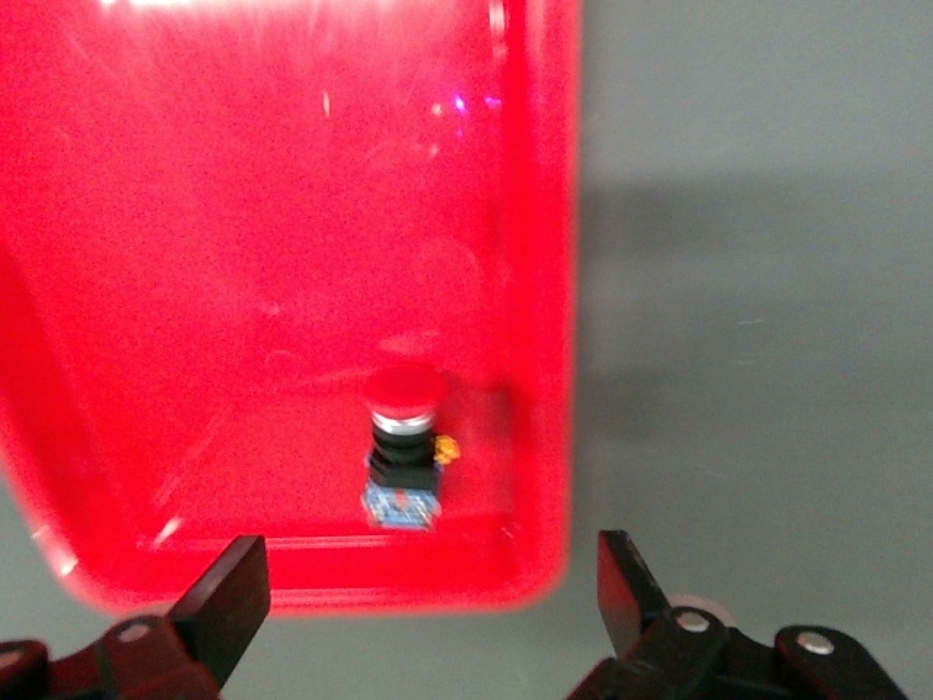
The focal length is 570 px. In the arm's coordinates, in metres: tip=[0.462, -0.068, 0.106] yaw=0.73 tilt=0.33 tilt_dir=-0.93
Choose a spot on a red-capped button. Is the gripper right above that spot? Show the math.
Red-capped button: pixel (403, 393)
Going straight down, the gripper lands at: (454, 390)
Offset right in the picture ≈ -0.025 m
Offset up in the picture ≈ 0.001 m
Picture right, in the arm's axes = (cos(yaw), sin(yaw)) = (cos(0.73), sin(0.73)) = (0.745, 0.667)
Picture up, in the arm's axes = (-sin(yaw), cos(yaw)) = (-0.667, 0.745)
Move = offset right * picture right + offset up * picture up = -0.025 * (0.745, 0.667) + 0.001 * (-0.667, 0.745) = (-0.019, -0.016) m
Target = tip + move = (0.462, -0.068) + (-0.019, -0.016) = (0.443, -0.084) m
Length of the move = sqrt((-0.019)^2 + (-0.016)^2) = 0.025 m
Lined up (within 0.02 m)? 0.025 >= 0.02, so no
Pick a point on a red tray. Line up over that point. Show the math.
Red tray: pixel (267, 200)
Going straight down, the gripper lands at: (454, 390)
Offset right in the picture ≈ -0.074 m
Offset up in the picture ≈ 0.090 m
Picture right, in the arm's axes = (cos(yaw), sin(yaw)) = (cos(0.73), sin(0.73)) = (0.745, 0.667)
Picture up, in the arm's axes = (-sin(yaw), cos(yaw)) = (-0.667, 0.745)
Move = offset right * picture right + offset up * picture up = -0.074 * (0.745, 0.667) + 0.090 * (-0.667, 0.745) = (-0.115, 0.018) m
Target = tip + move = (0.462, -0.068) + (-0.115, 0.018) = (0.347, -0.050) m
Length of the move = sqrt((-0.115)^2 + 0.018^2) = 0.116 m
Lined up before moving (within 0.02 m)? 0.116 >= 0.02, so no
